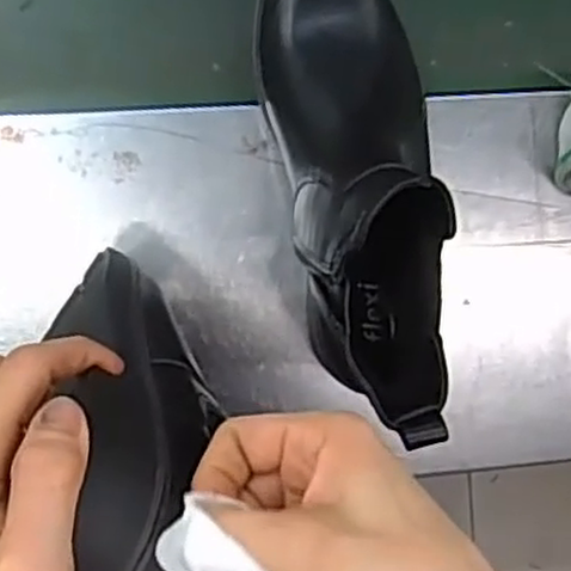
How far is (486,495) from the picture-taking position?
136.9 cm

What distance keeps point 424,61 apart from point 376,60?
0.297 feet

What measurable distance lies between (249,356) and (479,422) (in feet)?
0.49

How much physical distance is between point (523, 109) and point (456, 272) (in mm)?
107

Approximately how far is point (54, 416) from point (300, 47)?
257 millimetres

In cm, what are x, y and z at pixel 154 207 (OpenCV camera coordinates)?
(-7.6, -4.5, 51.7)

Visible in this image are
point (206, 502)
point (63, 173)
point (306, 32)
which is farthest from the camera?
point (63, 173)

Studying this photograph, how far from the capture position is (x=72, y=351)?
0.31m

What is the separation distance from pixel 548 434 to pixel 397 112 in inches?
8.82

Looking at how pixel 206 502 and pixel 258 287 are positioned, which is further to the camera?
pixel 258 287

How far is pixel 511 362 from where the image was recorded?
53.8cm

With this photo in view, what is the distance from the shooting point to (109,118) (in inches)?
19.77

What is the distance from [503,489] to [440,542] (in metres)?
1.16

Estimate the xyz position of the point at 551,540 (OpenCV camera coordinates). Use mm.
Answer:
(422, 406, 1368)

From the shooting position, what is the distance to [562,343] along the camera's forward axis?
53.9 cm

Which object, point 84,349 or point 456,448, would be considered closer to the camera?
point 84,349

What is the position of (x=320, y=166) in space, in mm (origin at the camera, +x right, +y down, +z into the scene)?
(17, -57, 426)

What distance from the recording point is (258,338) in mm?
528

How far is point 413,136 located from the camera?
18.81 inches

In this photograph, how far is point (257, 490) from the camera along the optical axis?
0.31 meters

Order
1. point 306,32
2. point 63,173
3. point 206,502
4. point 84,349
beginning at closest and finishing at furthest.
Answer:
point 206,502 → point 84,349 → point 306,32 → point 63,173

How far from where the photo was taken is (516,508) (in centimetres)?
135.9

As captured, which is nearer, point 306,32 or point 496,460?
point 306,32
